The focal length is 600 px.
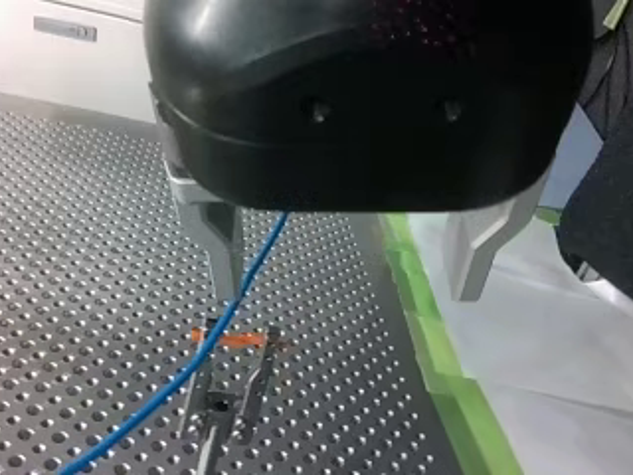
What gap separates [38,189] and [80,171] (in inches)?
2.47

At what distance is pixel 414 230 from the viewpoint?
2.512 feet

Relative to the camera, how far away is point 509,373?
1.828 ft

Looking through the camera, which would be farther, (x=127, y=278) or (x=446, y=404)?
(x=127, y=278)

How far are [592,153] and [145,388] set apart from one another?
3.259ft

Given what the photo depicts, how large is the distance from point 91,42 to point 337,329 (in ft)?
3.11

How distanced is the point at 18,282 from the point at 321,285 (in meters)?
0.27

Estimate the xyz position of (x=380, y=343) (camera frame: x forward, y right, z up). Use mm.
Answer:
(538, 58, -95)

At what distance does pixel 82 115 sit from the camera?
0.81 metres

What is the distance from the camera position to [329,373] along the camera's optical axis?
19.03 inches

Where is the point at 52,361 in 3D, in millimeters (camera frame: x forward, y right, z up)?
(419, -187, -87)

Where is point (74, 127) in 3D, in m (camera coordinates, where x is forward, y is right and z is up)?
(0.766, -0.309, 0.140)

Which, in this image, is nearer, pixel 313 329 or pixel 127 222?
pixel 313 329

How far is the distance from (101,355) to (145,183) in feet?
0.97

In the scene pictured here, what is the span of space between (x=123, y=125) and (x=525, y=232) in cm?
59.1

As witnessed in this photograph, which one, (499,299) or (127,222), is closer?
(127,222)

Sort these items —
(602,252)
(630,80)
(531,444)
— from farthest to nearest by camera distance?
(630,80)
(602,252)
(531,444)

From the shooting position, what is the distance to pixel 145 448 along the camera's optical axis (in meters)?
0.38

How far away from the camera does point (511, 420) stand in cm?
49.5

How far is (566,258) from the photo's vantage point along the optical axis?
2.962ft

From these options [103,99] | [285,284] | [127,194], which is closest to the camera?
[285,284]

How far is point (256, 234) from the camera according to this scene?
64.9 centimetres

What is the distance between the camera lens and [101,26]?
120.6cm
